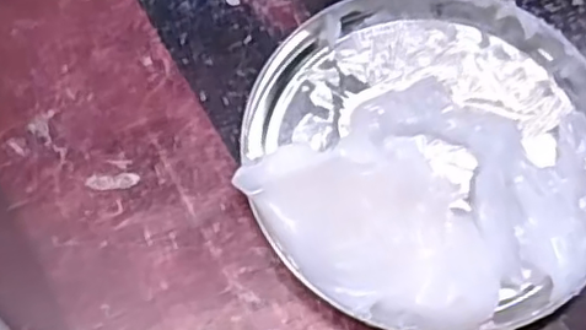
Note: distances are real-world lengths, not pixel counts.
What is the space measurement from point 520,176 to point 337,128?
6.6 cm

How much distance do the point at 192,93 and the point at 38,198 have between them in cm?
6.6

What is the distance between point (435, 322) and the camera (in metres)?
0.241

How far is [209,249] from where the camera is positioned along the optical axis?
0.261 meters

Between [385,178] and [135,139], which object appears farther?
[135,139]

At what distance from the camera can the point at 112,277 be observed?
25.6cm

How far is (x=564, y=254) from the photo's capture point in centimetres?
25.7

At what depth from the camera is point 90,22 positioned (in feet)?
0.971

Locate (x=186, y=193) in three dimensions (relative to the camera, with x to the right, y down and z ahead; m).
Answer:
(-0.038, 0.010, 0.269)

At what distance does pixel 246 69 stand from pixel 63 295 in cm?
10.5

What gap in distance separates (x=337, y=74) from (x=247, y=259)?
0.258 ft

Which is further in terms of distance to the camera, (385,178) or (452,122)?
(452,122)

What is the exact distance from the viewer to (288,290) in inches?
10.11

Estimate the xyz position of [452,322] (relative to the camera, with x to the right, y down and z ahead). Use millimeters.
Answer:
(50, 49, 240)

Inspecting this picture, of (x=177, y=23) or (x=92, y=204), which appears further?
(x=177, y=23)

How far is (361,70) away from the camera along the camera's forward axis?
0.291 m

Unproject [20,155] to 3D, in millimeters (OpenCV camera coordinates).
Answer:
(-97, -3, 271)

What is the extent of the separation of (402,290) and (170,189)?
0.087 metres

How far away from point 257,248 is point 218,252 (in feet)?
0.044

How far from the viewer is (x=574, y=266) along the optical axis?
25.3cm

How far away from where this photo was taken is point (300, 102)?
28.5cm
